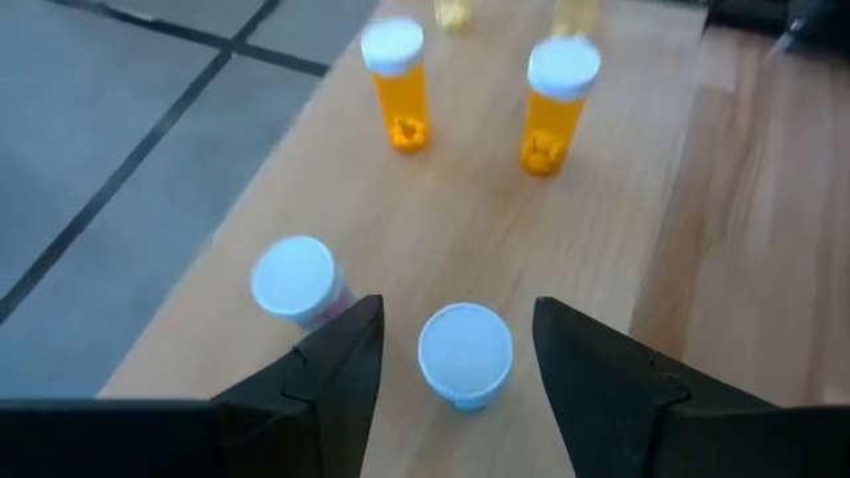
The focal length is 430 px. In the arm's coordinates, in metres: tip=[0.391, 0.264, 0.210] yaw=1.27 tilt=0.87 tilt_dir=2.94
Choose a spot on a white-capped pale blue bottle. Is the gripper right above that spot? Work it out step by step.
White-capped pale blue bottle: pixel (464, 357)
Going straight down, the gripper lands at: (469, 331)
Gap right in the image ≈ -0.001 m
Gap up in the image ≈ -0.008 m
Image right, in the arm's axes = (cos(yaw), sin(yaw)) = (cos(1.27), sin(1.27)) = (0.296, 0.955)
Image up, in the arm's axes = (-sin(yaw), cos(yaw)) = (-0.955, 0.296)
Move = gap right · image right + gap up · image up = -0.001 · (0.296, 0.955) + (-0.008) · (-0.955, 0.296) = (0.007, -0.003) m
Goal = tip + move = (0.391, 0.264) + (0.007, -0.003) = (0.398, 0.261) m
Distance to move = √(0.007² + (-0.003)²) = 0.008 m
Lined up (within 0.02 m)? 0.008 < 0.02, so yes
